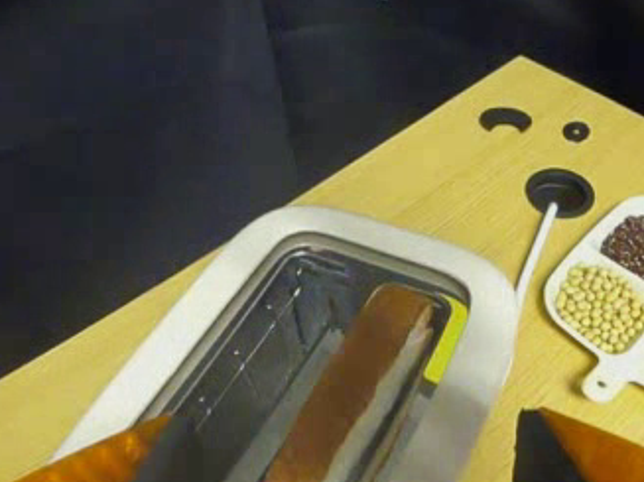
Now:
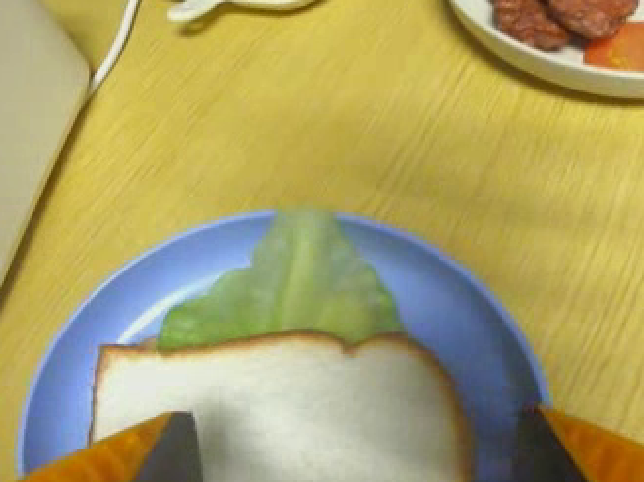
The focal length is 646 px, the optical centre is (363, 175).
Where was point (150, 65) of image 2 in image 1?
hidden
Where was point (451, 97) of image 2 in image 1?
out of view
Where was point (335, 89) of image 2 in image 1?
out of view
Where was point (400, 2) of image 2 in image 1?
out of view
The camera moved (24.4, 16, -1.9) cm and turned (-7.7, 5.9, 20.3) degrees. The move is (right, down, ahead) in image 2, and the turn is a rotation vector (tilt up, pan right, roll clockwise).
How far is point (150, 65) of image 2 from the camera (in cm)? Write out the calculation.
In image 1: hidden, so can't triangulate
Depth ≈ 39.4 cm
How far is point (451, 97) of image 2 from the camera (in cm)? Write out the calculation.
In image 1: out of view, so can't triangulate
Depth ≈ 32.6 cm
